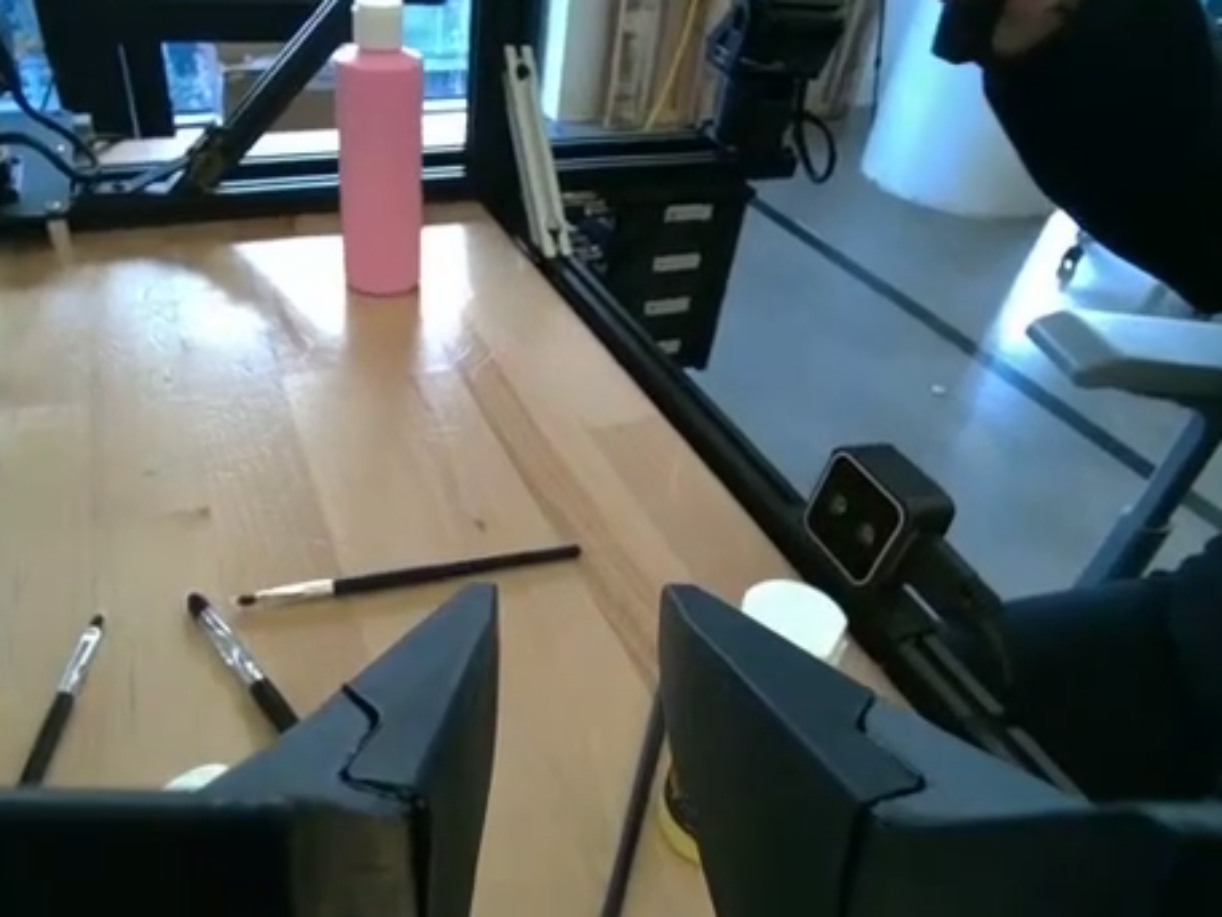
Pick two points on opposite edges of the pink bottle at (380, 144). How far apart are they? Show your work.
Physical size ≈ 4.4 cm
Edge pixels: (341, 144), (419, 144)
Size in pixels = 419 - 341 = 78 px
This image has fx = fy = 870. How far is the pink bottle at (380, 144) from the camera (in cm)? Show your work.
Depth = focal length · physical size / size in pixels = 870 · 4.4 / 78 = 49.1 cm
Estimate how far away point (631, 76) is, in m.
3.35
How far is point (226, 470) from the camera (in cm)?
40.1
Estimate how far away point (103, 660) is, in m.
0.31
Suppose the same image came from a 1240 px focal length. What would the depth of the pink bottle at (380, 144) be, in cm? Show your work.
Depth = focal length · physical size / size in pixels = 1240 · 4.4 / 78 = 69.9 cm
